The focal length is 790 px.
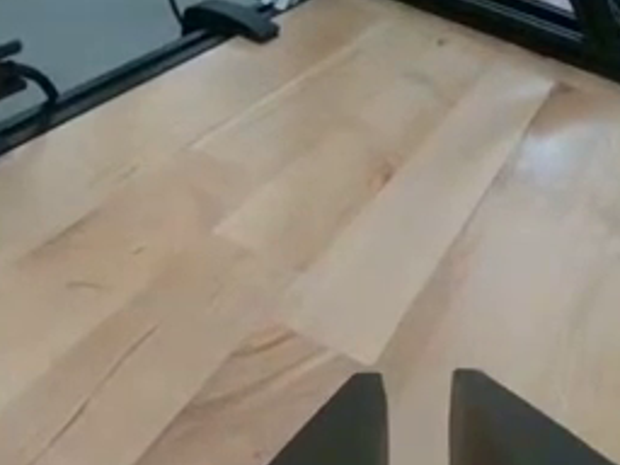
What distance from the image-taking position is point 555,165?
46.2 centimetres

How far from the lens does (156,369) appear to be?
275 millimetres

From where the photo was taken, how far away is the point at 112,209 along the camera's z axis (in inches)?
13.59

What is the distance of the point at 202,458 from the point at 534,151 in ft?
0.999

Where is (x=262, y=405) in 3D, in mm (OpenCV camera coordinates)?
(-16, 60, 270)

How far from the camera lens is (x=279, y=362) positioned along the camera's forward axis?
0.950 feet

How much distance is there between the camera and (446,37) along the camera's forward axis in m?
0.601

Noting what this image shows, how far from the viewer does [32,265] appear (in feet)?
1.006

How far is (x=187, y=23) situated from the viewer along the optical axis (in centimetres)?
53.3

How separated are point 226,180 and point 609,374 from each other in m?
0.193

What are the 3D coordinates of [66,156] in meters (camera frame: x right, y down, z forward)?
(-0.112, -0.035, 0.372)

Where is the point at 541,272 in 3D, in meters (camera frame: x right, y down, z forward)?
(0.110, 0.019, 0.368)

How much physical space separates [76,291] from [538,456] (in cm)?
24.7

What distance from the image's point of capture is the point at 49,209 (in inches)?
13.27

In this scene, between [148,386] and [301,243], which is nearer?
[148,386]

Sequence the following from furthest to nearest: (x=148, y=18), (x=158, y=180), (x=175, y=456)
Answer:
1. (x=148, y=18)
2. (x=158, y=180)
3. (x=175, y=456)

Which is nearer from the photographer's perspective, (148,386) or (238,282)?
(148,386)

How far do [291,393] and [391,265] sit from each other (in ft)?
0.311

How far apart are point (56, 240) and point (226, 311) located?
0.075 m

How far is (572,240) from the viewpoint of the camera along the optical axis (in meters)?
0.399

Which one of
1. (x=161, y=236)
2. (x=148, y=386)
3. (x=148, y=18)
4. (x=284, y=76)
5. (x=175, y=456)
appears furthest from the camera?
(x=148, y=18)

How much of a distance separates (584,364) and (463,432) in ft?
0.811

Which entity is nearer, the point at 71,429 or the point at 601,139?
the point at 71,429
